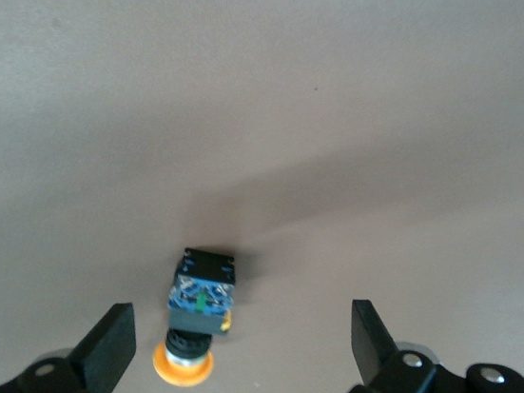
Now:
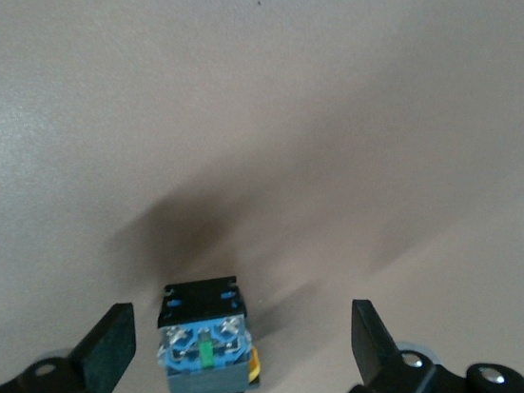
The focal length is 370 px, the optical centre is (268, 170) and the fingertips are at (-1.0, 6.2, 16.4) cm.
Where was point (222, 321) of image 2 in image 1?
[217, 284]
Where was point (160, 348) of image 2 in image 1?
[173, 287]
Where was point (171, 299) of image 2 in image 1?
[188, 258]
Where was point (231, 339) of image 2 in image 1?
[220, 298]
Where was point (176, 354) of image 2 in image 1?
[181, 295]
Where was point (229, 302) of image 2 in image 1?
[226, 274]
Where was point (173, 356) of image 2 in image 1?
[179, 296]
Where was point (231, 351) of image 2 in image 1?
[217, 306]
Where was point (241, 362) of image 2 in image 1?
[221, 315]
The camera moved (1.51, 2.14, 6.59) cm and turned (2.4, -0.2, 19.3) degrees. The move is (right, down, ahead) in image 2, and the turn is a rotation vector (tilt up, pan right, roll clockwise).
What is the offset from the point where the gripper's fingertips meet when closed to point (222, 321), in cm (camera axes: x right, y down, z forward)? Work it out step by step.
Match in image 1: (217, 284)
Lens distortion: small
With the camera's turn undone = (217, 284) rotated by (-2.4, 0.2, -19.3) degrees = (261, 311)
Disparity in x = 261 - 222 = 39 px
Pixels from centre = 261 - 268 = -7 px
Depth = (focal length * move right - pixels from centre * move ahead) / disparity = (370 * 1.51 - (-7) * 6.59) / 39 = (558.7 - (-46.13)) / 39 = 604.83 / 39 = 15.5 cm
Right of the camera = (x - centre x) * depth / focal length = (222 - 268) * 15.5 / 370 = -1.9 cm
Down from the camera = (y - centre y) * depth / focal length = (321 - 170) * 15.5 / 370 = 6.3 cm
From the fingertips = (right, down, depth) - fingertips = (-1.9, 6.3, 15.5) - (-1.0, 6.2, 16.4) = (-0.9, 0.1, -0.9) cm
Would the fingertips close on that exact spot? yes
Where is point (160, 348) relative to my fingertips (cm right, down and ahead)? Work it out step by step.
Match in image 1: (173, 287)
Lens distortion: small
With the camera's turn undone = (173, 287) rotated by (-2.4, 0.2, -19.3) degrees = (220, 329)
Disparity in x = 220 - 160 = 60 px
Pixels from centre = 220 - 268 = -48 px
Depth = (focal length * move right - pixels from centre * move ahead) / disparity = (370 * 1.51 - (-48) * 6.59) / 60 = (558.7 - (-316.32)) / 60 = 875.02 / 60 = 14.6 cm
Right of the camera = (x - centre x) * depth / focal length = (160 - 268) * 14.6 / 370 = -4.3 cm
Down from the camera = (y - centre y) * depth / focal length = (348 - 170) * 14.6 / 370 = 7.0 cm
From the fingertips = (right, down, depth) - fingertips = (-4.3, 7.0, 14.6) - (-1.0, 6.2, 16.4) = (-3.3, 0.8, -1.8) cm
Would the fingertips close on that exact spot? maybe
